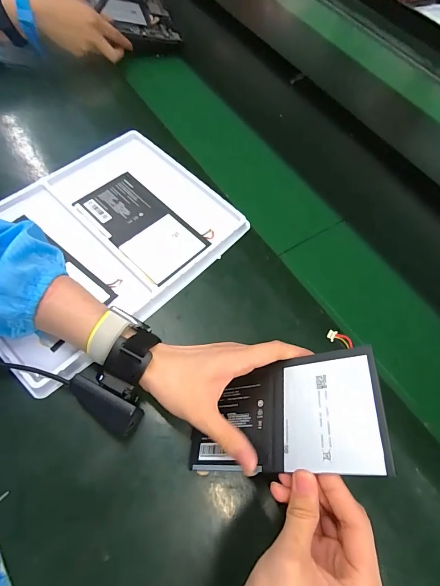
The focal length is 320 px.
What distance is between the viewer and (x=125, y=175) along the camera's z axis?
1.510 ft

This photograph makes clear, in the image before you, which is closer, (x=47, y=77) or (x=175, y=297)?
(x=175, y=297)

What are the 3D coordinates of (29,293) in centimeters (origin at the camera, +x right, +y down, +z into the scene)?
(-17.8, 0.1, 30.1)

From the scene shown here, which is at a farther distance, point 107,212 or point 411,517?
point 107,212

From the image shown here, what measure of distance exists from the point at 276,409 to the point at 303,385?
0.031 meters

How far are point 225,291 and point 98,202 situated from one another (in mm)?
213

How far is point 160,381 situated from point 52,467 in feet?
0.435

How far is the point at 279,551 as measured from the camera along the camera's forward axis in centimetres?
20.8

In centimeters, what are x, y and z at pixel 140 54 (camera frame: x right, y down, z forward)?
(-15.1, -45.5, 61.5)

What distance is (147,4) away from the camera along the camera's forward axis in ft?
2.201

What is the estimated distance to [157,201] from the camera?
1.458 feet

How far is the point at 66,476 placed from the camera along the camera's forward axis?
0.294 m

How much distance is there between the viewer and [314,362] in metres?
0.275

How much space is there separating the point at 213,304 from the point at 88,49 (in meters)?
0.512

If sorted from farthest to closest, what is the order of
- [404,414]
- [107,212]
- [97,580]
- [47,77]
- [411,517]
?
1. [47,77]
2. [107,212]
3. [404,414]
4. [411,517]
5. [97,580]

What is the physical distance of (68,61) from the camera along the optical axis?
56.3 cm

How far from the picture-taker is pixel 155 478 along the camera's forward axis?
1.000ft

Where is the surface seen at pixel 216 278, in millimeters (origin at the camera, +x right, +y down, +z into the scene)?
(-5, -19, 402)

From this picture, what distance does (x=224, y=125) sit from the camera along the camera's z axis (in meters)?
0.551

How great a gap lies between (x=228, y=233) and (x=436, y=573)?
1.307 ft

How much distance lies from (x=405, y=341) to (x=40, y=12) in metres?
0.753

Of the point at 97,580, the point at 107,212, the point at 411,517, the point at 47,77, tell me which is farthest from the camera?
the point at 47,77

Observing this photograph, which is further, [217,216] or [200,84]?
[200,84]
